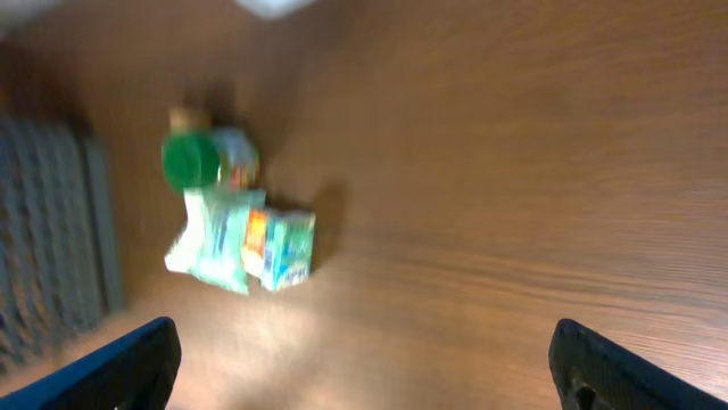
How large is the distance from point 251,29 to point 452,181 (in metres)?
0.287

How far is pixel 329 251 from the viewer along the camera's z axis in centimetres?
40.4

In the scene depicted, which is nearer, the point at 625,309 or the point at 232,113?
the point at 625,309

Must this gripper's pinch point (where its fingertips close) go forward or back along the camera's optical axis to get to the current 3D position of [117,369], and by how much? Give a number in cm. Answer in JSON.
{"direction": "back", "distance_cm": 2.2}

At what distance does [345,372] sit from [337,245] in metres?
0.148

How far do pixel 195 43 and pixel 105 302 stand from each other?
455 millimetres

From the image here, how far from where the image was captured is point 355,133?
1.207 feet

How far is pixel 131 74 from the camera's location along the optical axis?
1.806 ft

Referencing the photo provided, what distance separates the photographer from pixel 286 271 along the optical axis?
38.3cm

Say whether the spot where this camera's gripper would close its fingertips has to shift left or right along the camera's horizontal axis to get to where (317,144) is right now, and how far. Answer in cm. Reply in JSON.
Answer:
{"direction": "left", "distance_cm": 4.5}

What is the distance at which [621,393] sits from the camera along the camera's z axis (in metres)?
0.069

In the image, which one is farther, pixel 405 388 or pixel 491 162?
pixel 405 388

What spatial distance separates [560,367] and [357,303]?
316 millimetres

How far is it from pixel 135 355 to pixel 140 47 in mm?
588

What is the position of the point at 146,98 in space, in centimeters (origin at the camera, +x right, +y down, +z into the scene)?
(-31.5, -15.5, 53.8)

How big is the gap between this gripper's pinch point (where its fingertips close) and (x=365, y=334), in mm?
318

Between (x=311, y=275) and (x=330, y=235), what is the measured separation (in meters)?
0.057

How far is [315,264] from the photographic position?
1.368 ft

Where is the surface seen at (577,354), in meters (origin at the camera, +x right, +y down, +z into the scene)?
(0.049, 0.034, 0.083)

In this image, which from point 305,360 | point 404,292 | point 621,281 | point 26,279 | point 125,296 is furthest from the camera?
point 125,296

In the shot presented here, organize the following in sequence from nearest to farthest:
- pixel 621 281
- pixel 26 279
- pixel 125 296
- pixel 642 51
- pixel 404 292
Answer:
1. pixel 642 51
2. pixel 621 281
3. pixel 404 292
4. pixel 26 279
5. pixel 125 296

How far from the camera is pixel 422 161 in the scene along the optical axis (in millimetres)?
336

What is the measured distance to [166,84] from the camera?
0.509 meters

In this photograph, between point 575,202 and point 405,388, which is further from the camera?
point 405,388

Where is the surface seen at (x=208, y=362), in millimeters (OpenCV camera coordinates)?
(-226, 236, 546)

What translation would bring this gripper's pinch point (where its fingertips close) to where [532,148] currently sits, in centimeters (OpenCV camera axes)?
(13.5, -7.8, 19.4)

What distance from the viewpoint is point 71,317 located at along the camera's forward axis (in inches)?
22.41
